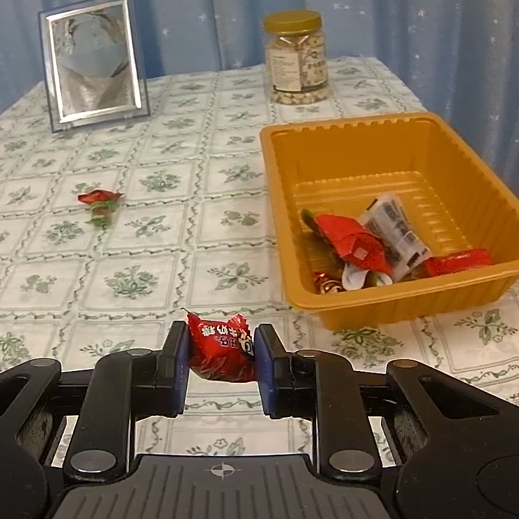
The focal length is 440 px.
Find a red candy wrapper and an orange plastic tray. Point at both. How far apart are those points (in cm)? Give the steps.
Red candy wrapper: at (221, 354), depth ~ 12.9 cm
Orange plastic tray: at (326, 167), depth ~ 48.9 cm
Difference in the image plane ~ 15.9 cm
Depth difference = 48.9 - 12.9 = 36.0 cm
Distance = sqrt(difference in the image plane**2 + depth difference**2) = sqrt(15.9**2 + 36.0**2) = 39.4 cm
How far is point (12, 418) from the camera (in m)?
0.064
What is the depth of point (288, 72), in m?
0.650
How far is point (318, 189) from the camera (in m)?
0.485
